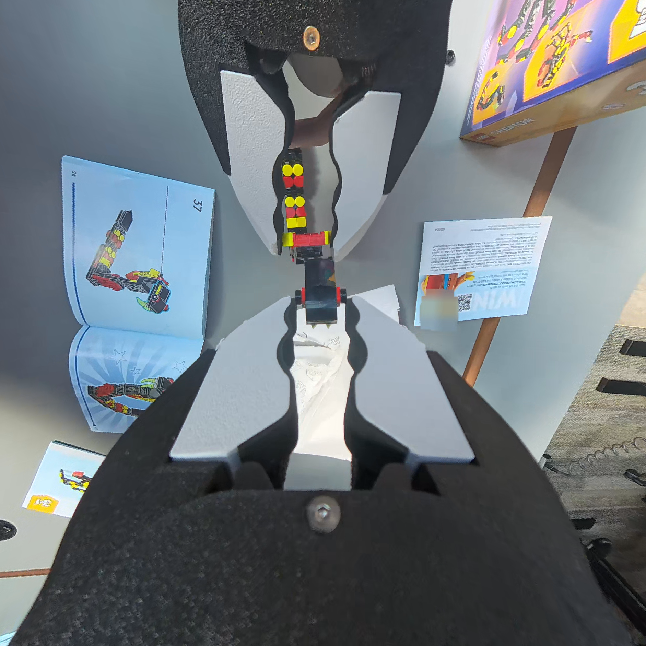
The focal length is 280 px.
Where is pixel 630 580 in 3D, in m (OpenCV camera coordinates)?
(2.521, 2.116, 2.261)

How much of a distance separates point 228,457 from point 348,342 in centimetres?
22.8

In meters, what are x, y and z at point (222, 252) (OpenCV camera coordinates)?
(-0.088, -0.061, 0.243)

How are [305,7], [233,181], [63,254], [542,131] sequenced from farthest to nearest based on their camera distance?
[63,254], [542,131], [233,181], [305,7]

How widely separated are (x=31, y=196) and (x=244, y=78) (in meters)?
0.215

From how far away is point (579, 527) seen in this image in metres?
1.805

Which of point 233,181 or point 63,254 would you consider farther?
point 63,254

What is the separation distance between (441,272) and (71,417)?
1.303 feet

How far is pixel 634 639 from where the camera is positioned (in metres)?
1.483

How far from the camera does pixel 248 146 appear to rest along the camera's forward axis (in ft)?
0.415

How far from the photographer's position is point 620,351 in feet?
4.338

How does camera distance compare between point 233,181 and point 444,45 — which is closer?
point 444,45

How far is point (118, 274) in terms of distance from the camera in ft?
0.734

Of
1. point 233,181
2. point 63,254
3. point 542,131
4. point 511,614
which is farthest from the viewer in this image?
point 63,254

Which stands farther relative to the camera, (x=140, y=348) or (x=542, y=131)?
(x=140, y=348)

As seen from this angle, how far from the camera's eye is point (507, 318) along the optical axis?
0.311 m

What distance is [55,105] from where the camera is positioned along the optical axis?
0.631 feet

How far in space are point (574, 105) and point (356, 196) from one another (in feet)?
0.467

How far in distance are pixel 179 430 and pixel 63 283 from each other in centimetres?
25.5

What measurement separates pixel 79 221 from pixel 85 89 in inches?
3.49

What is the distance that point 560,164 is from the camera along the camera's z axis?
257mm

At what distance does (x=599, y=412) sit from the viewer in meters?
1.463

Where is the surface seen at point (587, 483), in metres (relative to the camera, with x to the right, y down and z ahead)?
(1.618, 0.988, 1.691)
